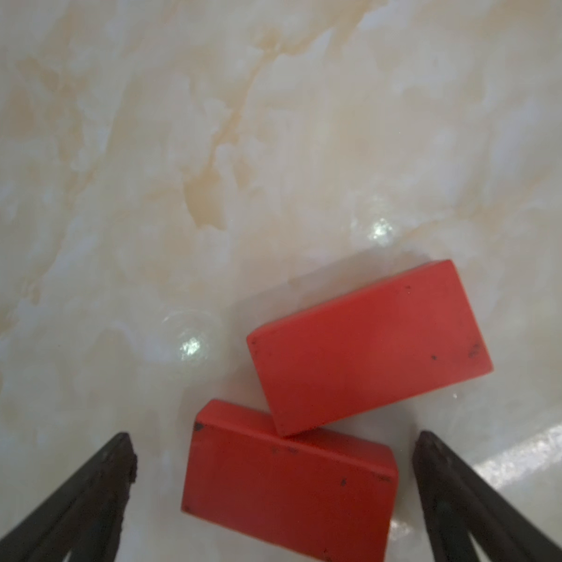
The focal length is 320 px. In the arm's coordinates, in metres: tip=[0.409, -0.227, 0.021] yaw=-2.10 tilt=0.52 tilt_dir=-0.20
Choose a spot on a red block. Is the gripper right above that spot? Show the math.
Red block: pixel (303, 492)
Spot straight below the gripper: (276, 451)
Error right in the picture ~ 0.009 m
Error up in the picture ~ -0.007 m
Picture right, in the arm's axes = (cos(yaw), sin(yaw)) = (cos(-2.10), sin(-2.10)) = (-0.505, -0.863)
Picture up, in the arm's axes = (-sin(yaw), cos(yaw)) = (0.863, -0.505)
Move = error right * picture right + error up * picture up = 0.009 * (-0.505, -0.863) + (-0.007) * (0.863, -0.505) = (-0.011, -0.004) m
Target = tip + move = (0.409, -0.227) + (-0.011, -0.004) = (0.398, -0.231) m
Length of the move = sqrt((-0.011)**2 + (-0.004)**2) = 0.012 m
Lined up (within 0.02 m)? 0.012 < 0.02, so yes
